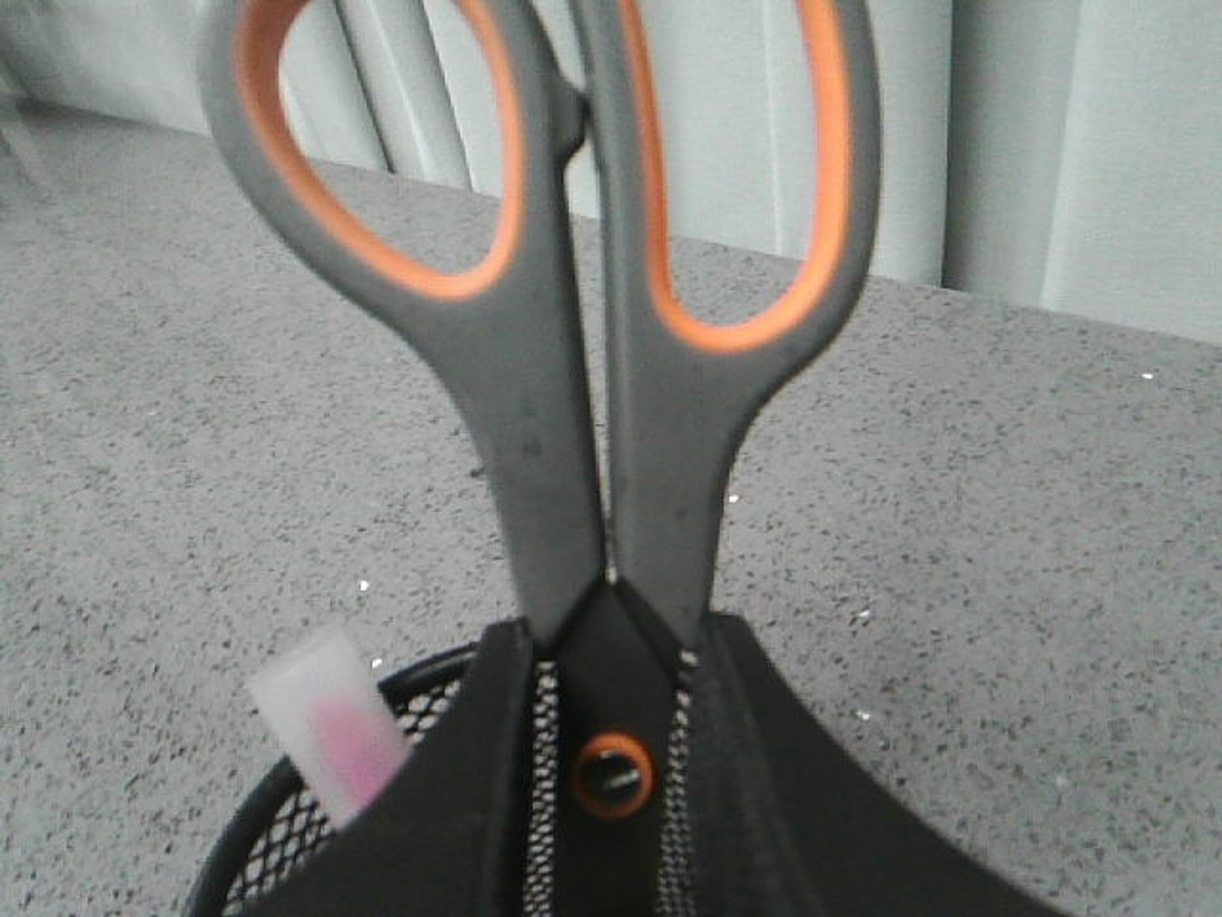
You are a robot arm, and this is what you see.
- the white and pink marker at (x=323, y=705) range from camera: 0.127m.
